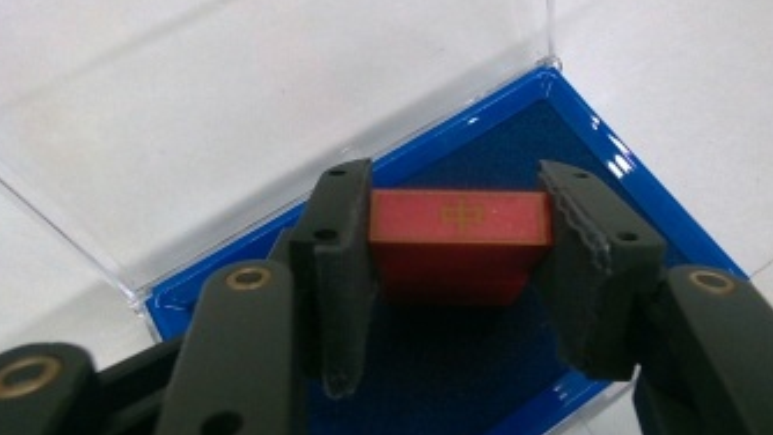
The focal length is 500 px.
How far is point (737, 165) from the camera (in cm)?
15.7
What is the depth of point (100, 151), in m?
0.16
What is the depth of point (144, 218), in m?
0.15
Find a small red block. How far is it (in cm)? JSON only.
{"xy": [454, 234], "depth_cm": 8.6}
